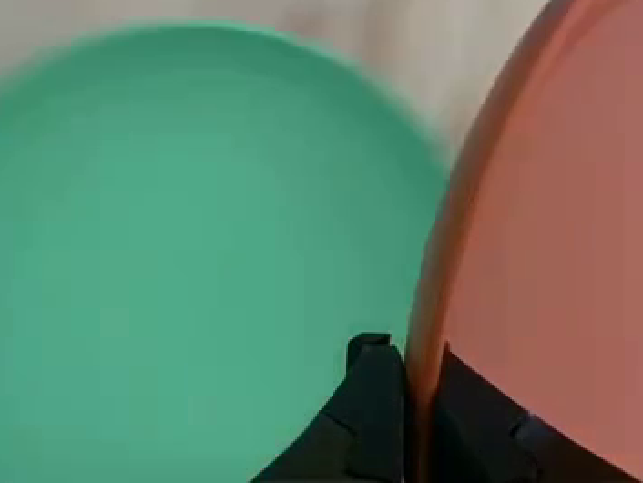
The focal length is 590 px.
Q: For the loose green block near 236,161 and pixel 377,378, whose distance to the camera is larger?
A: not in the image
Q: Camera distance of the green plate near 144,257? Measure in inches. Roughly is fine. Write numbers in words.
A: eleven inches
